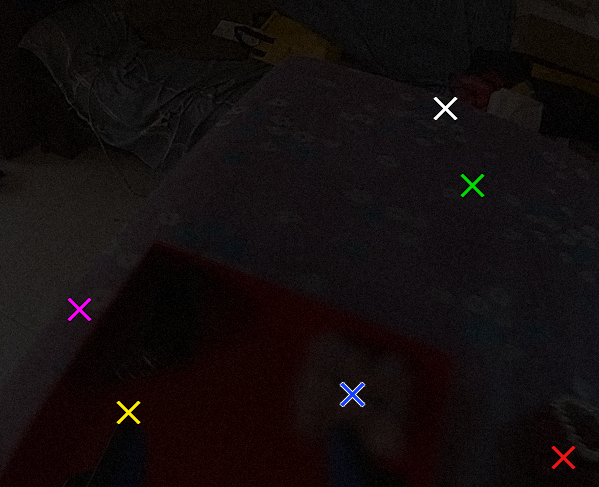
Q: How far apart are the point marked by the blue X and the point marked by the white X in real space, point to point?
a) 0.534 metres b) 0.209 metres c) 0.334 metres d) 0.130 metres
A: a) 0.534 metres
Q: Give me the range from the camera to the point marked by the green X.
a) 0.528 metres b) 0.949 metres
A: a) 0.528 metres
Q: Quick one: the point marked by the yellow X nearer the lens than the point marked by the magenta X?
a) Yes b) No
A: a) Yes
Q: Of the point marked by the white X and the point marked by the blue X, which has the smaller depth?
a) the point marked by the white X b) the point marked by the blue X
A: b) the point marked by the blue X
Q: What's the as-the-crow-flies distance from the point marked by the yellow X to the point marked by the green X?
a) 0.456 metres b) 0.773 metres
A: a) 0.456 metres
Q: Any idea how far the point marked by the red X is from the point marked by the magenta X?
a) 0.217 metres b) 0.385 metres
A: b) 0.385 metres
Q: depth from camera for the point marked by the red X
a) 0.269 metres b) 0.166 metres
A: a) 0.269 metres
